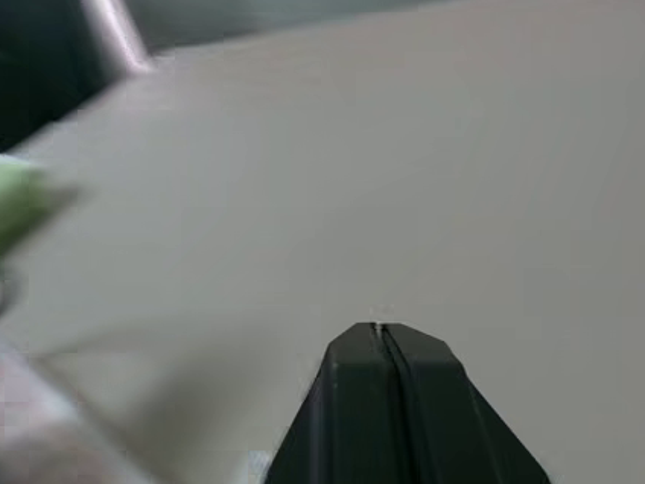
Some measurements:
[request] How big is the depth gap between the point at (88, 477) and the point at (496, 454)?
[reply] 151 mm.
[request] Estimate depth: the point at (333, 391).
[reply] 70 mm.
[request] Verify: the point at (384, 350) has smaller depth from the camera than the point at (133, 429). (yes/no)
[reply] Yes.
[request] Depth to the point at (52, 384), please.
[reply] 274 mm.
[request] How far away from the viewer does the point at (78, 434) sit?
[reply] 240 mm.
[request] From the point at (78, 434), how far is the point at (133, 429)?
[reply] 26 mm.
